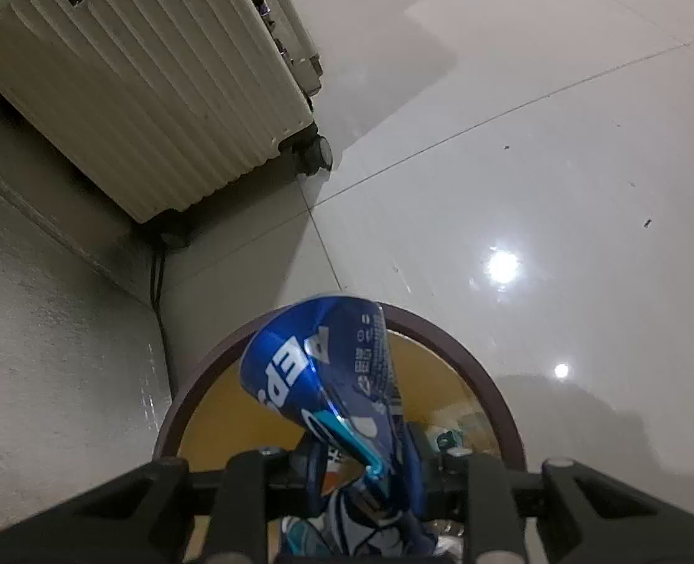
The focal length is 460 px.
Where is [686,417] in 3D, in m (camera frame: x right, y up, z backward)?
(0.369, -0.141, -0.389)

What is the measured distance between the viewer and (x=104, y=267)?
60.9 centimetres

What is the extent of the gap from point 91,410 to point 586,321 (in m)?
0.57

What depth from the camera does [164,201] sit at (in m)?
0.72

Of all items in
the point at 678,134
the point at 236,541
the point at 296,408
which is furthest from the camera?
the point at 678,134

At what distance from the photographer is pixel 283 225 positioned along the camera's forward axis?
72.6cm

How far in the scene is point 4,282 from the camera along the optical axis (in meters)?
0.40

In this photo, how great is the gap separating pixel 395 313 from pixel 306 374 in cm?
16.1

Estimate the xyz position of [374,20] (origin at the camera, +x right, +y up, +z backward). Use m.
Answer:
(0.057, 0.621, -0.969)

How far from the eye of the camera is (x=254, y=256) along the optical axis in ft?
2.35

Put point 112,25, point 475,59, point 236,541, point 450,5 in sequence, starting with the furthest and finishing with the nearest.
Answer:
point 450,5, point 475,59, point 112,25, point 236,541

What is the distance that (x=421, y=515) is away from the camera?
9.0 centimetres

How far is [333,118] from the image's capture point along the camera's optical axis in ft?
2.69

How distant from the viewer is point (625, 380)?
0.44 meters

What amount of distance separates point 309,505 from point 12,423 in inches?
15.16

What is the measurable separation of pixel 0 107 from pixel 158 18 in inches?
10.09

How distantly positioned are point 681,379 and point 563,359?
14.6 cm

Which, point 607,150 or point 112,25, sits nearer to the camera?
point 112,25

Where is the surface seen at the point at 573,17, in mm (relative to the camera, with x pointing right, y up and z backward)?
(454, 560, -760)

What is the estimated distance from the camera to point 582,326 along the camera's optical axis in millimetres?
484

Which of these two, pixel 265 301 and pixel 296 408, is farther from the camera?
pixel 265 301

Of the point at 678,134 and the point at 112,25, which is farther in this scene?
the point at 678,134

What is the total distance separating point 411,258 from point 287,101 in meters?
0.30
